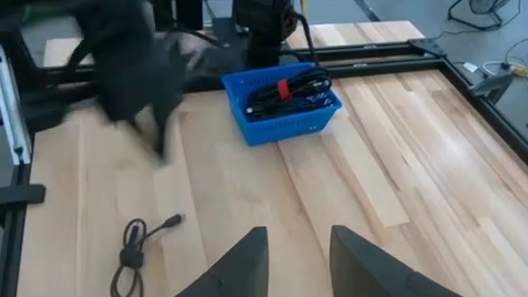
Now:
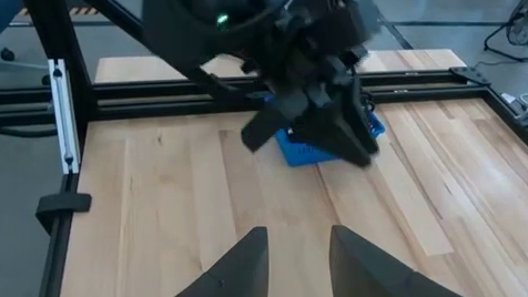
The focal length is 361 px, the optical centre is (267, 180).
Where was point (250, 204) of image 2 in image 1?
[210, 186]
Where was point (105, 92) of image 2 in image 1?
[53, 77]
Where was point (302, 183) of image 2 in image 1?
[262, 162]
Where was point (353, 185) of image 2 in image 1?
[313, 161]
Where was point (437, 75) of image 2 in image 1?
[396, 48]
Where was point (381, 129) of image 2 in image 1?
[338, 104]
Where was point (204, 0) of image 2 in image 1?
moved
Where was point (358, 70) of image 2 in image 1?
[317, 45]
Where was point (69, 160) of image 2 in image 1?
[18, 150]
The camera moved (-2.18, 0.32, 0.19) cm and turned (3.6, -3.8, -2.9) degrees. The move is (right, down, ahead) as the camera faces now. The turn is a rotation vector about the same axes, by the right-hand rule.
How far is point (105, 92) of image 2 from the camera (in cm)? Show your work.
Match in image 1: (53, 77)
Lens distortion: small
Without the rotation = (53, 77) rotated by (-3.6, 3.8, 2.9) degrees = (92, 95)
Parallax in x = 92 - 105 = -13 px
Pixels from centre = 92 - 267 = -175 px
Depth = (focal length * move right - pixels from centre * move ahead) / parallax = (361 * (-2.18) - (-175) * 0.19) / (-13) = (-786.98 - (-33.25)) / (-13) = -753.73 / (-13) = 58.0 cm
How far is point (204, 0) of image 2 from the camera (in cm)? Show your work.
Match in image 1: it moved, so can't triangulate
Estimated depth ≈ 24.1 cm
